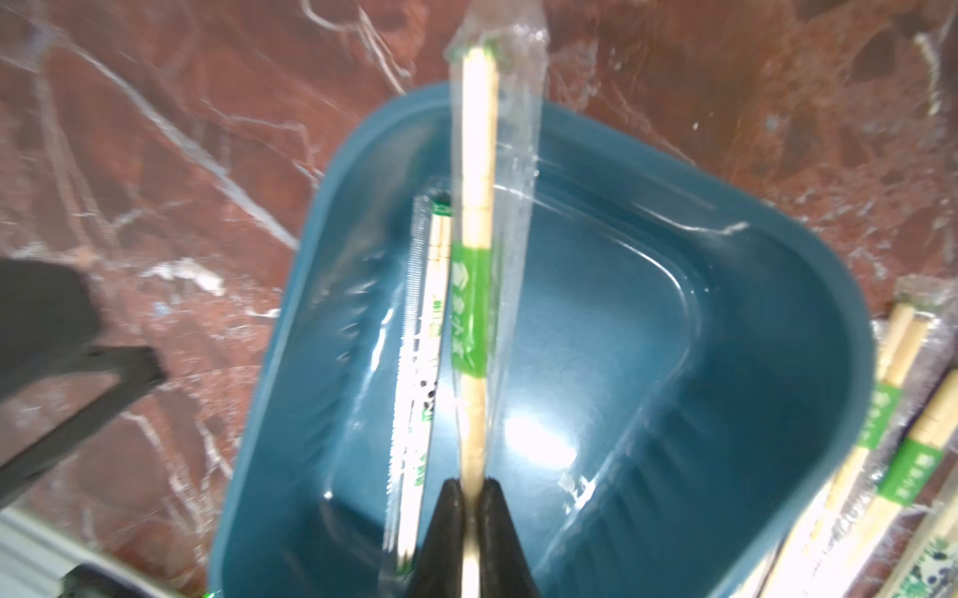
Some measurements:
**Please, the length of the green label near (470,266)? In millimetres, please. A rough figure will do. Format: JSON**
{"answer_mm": 26}

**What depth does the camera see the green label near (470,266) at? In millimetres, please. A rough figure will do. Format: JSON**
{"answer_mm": 67}

